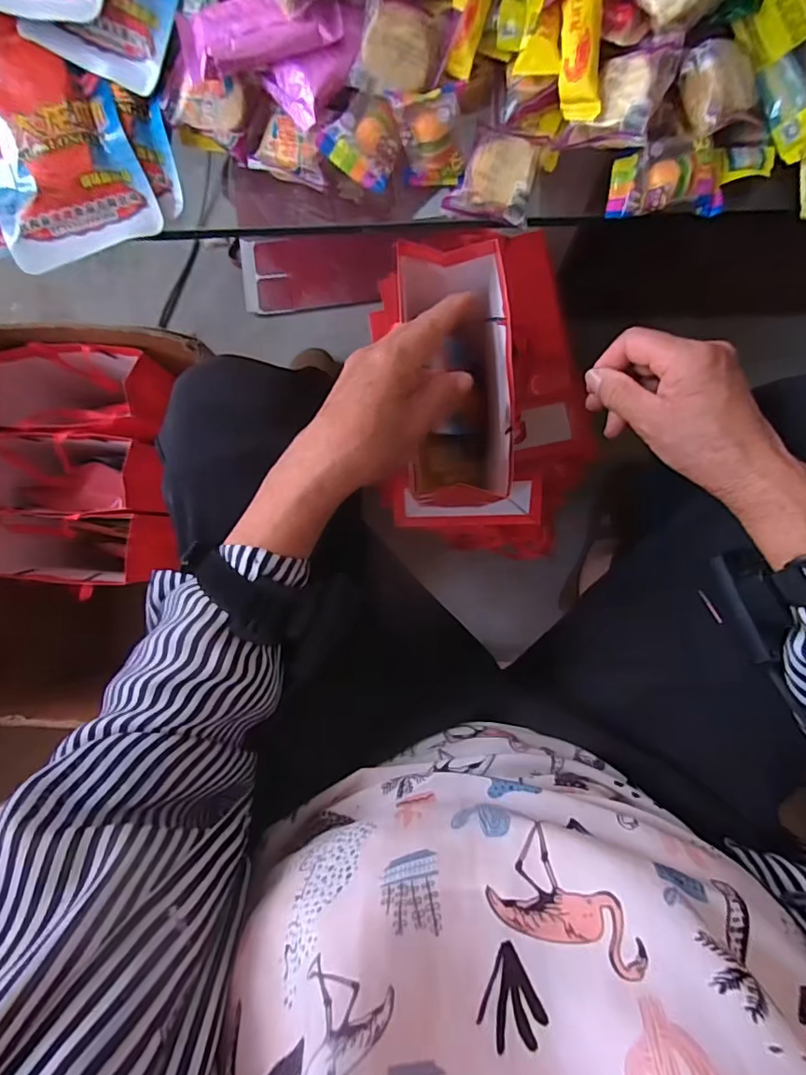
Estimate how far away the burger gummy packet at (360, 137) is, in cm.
32.6
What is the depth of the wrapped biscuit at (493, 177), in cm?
32.5
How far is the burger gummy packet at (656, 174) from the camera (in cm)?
31.8
